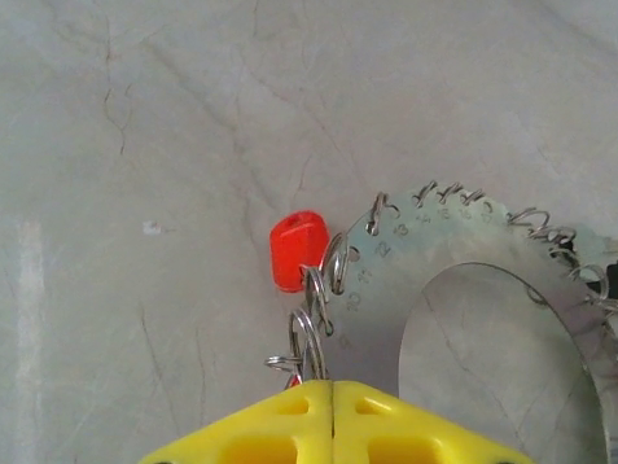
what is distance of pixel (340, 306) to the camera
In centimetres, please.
It's roughly 12.7 centimetres from the lens.
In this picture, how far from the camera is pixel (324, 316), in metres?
Depth: 0.124 metres.
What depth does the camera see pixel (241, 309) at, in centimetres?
Maybe 18.9 centimetres.
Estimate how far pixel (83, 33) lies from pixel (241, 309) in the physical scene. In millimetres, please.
152 millimetres or so.
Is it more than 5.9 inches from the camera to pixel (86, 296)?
Yes.
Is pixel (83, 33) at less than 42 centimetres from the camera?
Yes.
